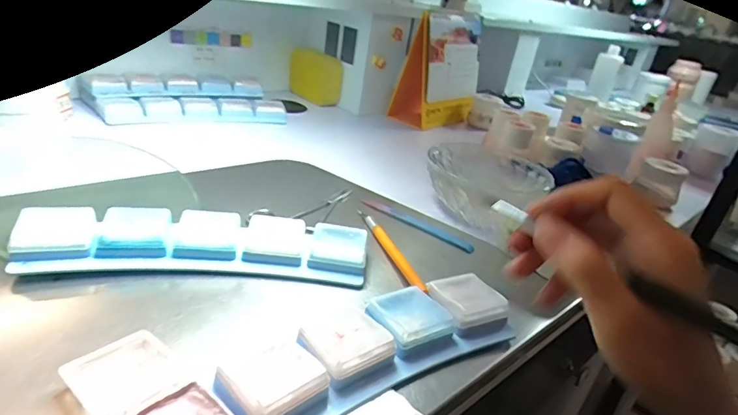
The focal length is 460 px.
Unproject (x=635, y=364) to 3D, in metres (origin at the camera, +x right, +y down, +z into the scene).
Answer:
(0.121, 0.071, 0.207)

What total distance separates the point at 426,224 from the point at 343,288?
0.415 feet

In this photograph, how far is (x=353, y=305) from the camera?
11.22 inches

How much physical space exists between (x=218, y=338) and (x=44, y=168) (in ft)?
0.969

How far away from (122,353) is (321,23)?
2.090 feet

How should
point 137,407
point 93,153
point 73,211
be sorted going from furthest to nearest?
point 93,153 > point 73,211 > point 137,407

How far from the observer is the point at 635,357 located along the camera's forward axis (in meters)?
0.206

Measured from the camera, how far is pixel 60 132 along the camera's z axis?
486mm

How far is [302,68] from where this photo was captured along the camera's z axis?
74.9cm

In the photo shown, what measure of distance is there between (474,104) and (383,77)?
0.566ft

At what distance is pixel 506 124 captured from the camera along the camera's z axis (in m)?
0.585

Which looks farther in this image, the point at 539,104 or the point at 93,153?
the point at 539,104

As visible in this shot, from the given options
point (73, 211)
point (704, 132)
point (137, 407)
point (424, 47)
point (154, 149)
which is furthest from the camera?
point (704, 132)

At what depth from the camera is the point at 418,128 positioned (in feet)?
2.318

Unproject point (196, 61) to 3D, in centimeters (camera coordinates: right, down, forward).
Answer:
(-25.3, -21.5, 66.9)

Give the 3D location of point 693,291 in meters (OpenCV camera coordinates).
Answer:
(0.142, 0.037, 0.200)

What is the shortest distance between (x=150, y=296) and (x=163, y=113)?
0.354 m

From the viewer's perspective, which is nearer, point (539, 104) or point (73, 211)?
point (73, 211)

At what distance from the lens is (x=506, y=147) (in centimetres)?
58.0

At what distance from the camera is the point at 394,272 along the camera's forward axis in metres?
0.341

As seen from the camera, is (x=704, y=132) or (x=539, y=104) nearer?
(x=704, y=132)

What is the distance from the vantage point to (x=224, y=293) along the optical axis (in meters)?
0.291

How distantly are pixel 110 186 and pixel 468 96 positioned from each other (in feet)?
1.882
